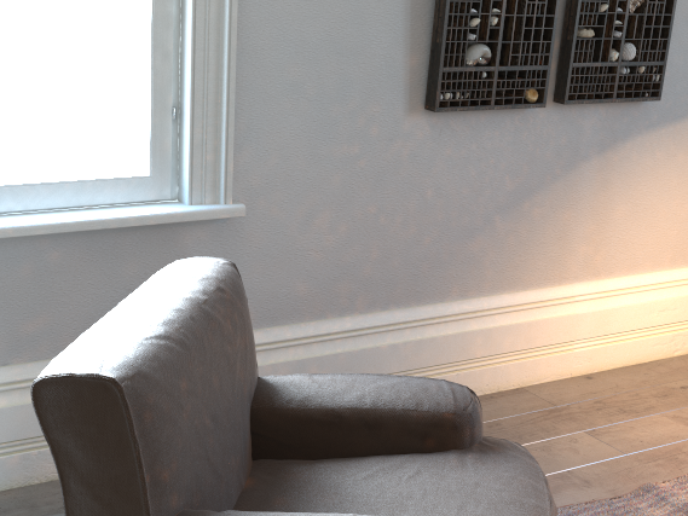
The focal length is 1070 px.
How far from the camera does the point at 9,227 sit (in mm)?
2779

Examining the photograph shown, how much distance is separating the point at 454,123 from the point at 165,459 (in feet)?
6.53

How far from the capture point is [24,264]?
2897 millimetres

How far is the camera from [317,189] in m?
3.35

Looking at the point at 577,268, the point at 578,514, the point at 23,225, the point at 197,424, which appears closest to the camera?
the point at 197,424

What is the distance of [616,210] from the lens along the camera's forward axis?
4.08m

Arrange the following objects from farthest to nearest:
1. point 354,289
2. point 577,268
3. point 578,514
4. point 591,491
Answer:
point 577,268 → point 354,289 → point 591,491 → point 578,514

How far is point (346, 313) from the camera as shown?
139 inches

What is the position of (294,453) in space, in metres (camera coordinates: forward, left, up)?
(2.46, 0.11, -0.44)

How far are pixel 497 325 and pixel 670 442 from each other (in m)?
0.68

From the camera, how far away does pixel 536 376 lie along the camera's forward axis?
4.02 metres

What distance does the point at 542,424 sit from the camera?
3.68 meters

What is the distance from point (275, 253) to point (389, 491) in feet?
4.02

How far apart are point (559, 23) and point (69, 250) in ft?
6.07

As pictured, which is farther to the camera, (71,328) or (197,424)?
(71,328)

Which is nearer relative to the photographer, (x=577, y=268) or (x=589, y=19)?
(x=589, y=19)

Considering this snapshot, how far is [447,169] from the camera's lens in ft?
11.8

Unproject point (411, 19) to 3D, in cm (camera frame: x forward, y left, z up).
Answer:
(338, -21, 75)

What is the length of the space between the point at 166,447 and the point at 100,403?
0.16 meters

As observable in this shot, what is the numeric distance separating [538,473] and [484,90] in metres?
1.56

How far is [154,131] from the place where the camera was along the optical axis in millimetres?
3043

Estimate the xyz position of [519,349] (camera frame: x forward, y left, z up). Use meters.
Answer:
(3.93, -0.63, -0.33)

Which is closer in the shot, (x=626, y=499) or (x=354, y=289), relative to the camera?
(x=626, y=499)
